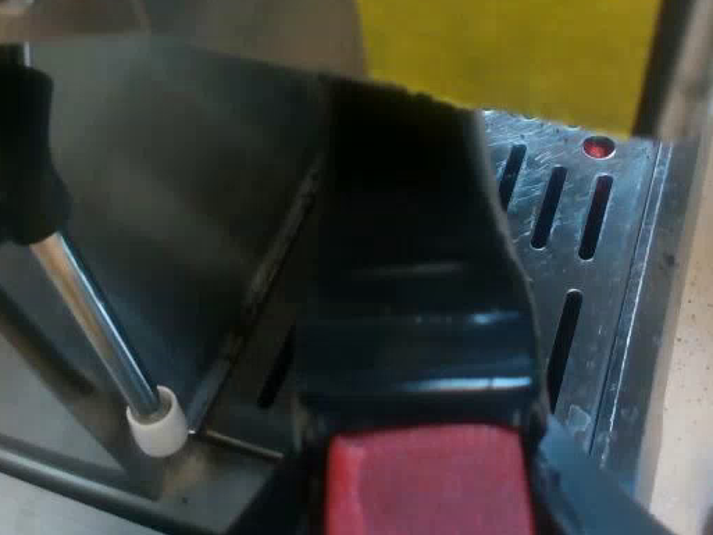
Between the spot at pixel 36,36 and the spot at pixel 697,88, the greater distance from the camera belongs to the spot at pixel 36,36.
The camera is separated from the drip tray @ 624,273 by 0.267 m.
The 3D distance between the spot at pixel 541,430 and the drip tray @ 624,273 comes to 0.180 m.
